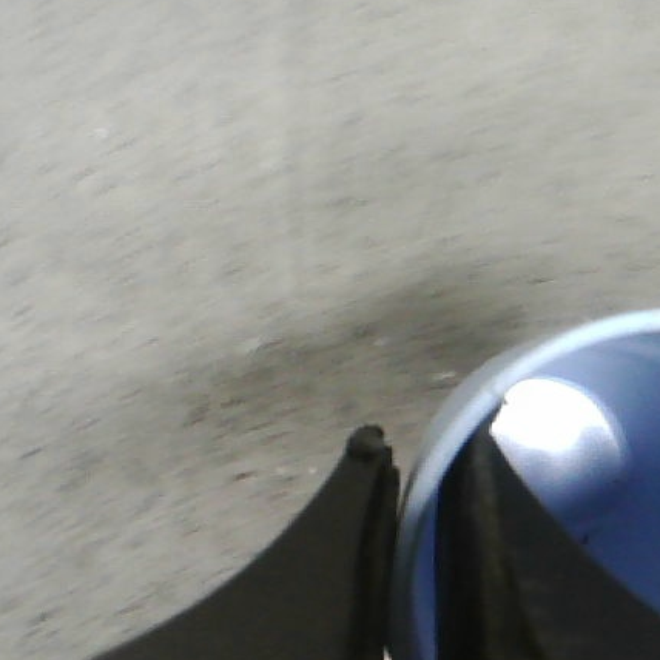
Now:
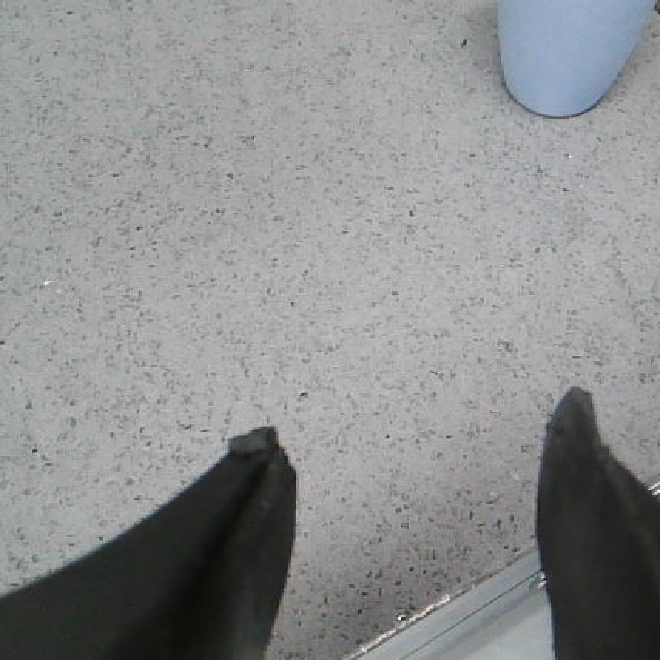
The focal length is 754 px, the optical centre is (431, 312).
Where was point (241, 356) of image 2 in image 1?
out of view
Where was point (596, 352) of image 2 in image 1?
out of view
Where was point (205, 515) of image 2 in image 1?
on the gripper
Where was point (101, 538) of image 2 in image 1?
out of view
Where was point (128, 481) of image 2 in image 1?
out of view
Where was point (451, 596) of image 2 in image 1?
out of view
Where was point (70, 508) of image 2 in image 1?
out of view
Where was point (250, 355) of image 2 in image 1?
out of view
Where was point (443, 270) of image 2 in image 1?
out of view
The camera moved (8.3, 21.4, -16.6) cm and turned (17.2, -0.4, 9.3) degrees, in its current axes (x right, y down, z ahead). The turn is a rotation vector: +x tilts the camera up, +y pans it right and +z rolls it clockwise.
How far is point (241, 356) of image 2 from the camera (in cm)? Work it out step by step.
Same point in image 1: out of view, so can't triangulate
Estimated depth ≈ 32.2 cm
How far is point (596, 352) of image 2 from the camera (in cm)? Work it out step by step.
Same point in image 1: out of view, so can't triangulate
Estimated depth ≈ 32.8 cm
